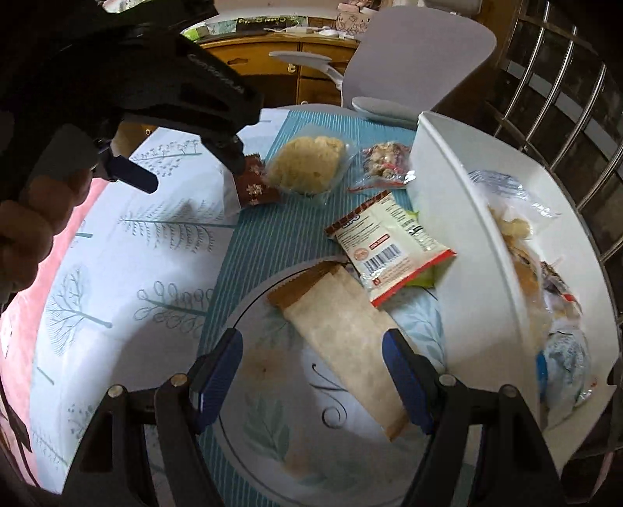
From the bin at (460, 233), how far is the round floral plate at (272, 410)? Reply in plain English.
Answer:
Looks like 17.4 cm.
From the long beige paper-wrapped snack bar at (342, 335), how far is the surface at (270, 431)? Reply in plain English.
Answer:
Looks like 8.3 cm.
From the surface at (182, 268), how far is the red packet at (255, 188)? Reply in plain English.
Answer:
Looks like 9.8 cm.
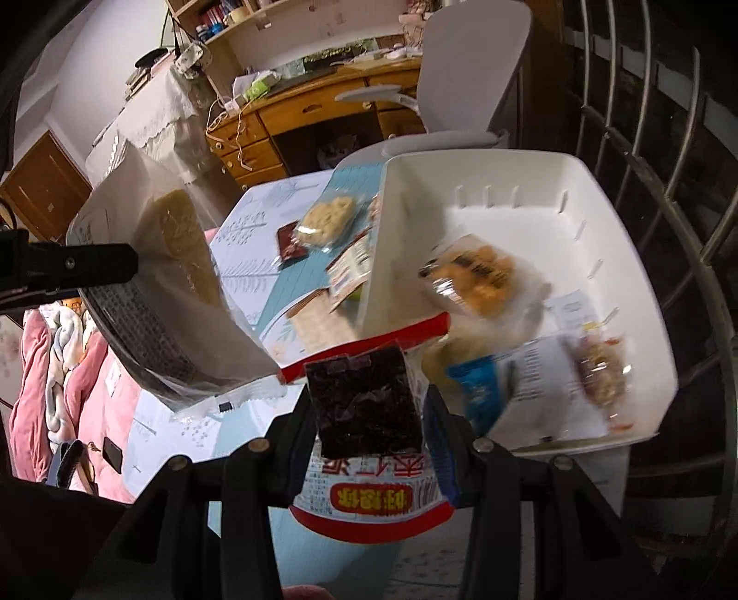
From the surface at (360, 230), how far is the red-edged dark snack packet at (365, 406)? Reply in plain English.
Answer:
Looks like 31.4 cm.
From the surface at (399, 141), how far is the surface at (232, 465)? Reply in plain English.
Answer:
Looks like 52.4 cm.
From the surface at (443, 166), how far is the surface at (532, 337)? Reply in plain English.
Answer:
Looks like 22.6 cm.
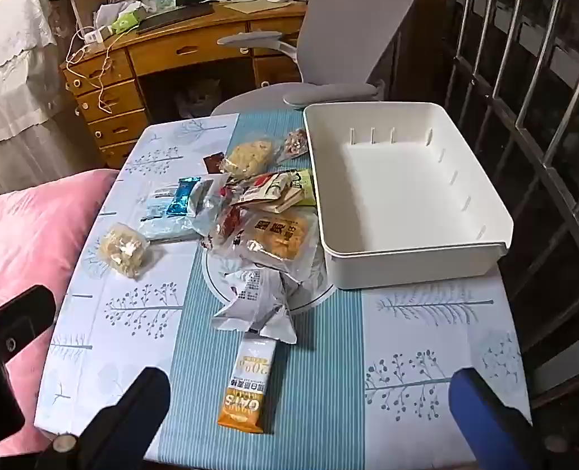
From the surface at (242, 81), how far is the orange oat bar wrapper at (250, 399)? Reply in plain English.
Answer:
Looks like 170.2 cm.
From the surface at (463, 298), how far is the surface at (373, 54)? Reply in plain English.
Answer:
Looks like 67.8 cm.
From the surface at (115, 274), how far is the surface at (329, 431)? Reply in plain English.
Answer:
Looks like 38.1 cm.
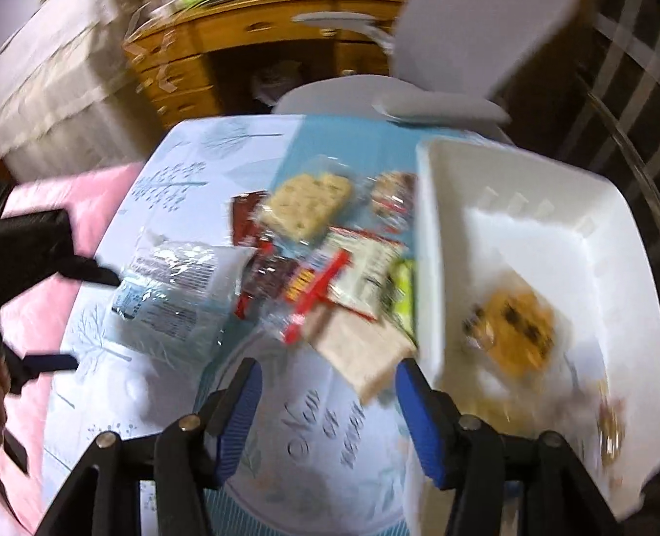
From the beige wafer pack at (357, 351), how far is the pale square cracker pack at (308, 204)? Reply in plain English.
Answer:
Looks like 14.2 cm.
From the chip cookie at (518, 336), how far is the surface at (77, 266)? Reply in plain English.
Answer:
Looks like 31.3 cm.
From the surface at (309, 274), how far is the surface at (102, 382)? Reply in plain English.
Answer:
Looks like 25.6 cm.
